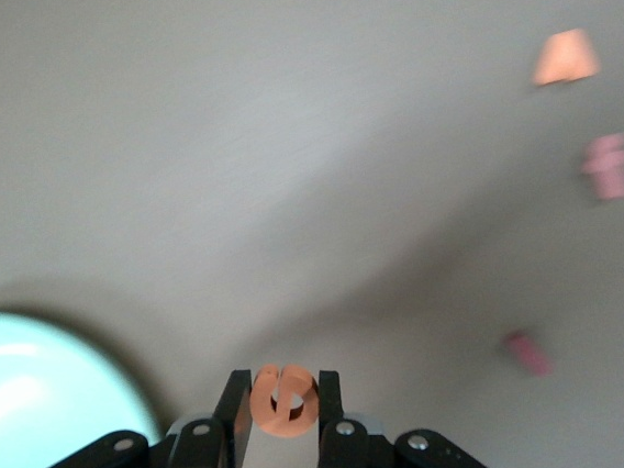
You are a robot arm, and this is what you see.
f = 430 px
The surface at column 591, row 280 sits 237 mm from the camera.
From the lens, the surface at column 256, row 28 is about 229 mm away.
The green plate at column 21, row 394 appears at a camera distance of 265 mm.
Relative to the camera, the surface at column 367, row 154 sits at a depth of 235 mm.
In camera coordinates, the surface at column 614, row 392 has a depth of 245 mm.
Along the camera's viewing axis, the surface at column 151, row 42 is 234 mm out.
